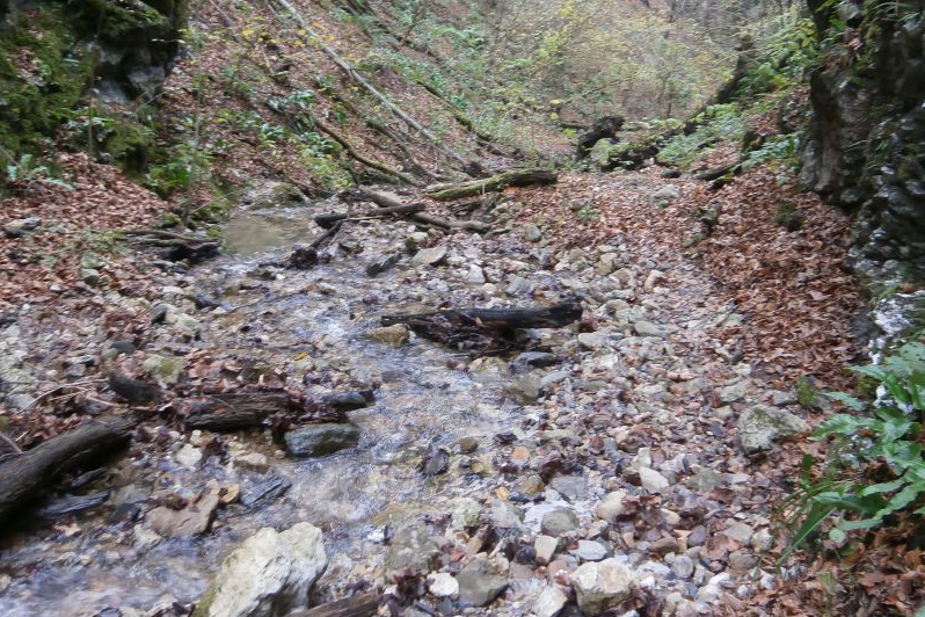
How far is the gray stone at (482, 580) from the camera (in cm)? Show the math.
Endpoints: (482, 553), (482, 606)
Real span ≈ 30.7 cm
Span in the image = 606 - 553 = 53 px
Focal length ≈ 640 px
Depth = focal length × real span / span in the image = 640 × 30.7 / 53 = 370.7 cm
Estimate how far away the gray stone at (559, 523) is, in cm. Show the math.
Endpoints: (540, 521), (579, 521)
Real span ≈ 24.9 cm
Span in the image = 579 - 540 = 39 px
Depth = focal length × real span / span in the image = 640 × 24.9 / 39 = 408.6 cm
